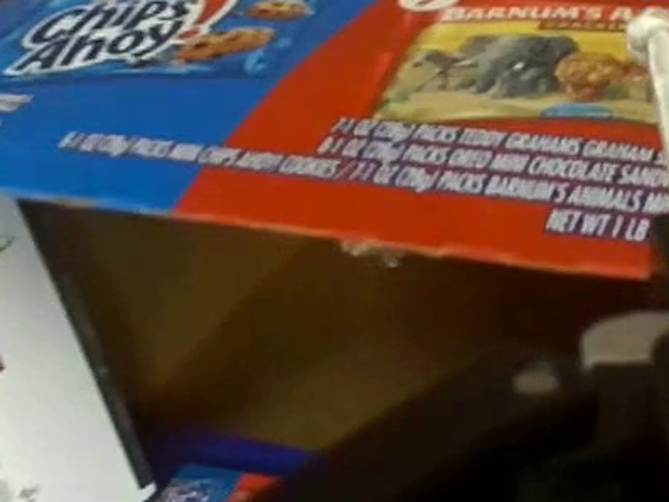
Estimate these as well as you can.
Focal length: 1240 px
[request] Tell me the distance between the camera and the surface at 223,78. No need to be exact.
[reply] The camera is 28cm from the surface at 223,78.
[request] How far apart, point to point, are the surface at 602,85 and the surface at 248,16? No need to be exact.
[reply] Straight line: 10cm.
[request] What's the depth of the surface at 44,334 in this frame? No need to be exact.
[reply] Depth: 38cm.
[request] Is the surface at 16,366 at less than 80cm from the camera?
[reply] Yep.
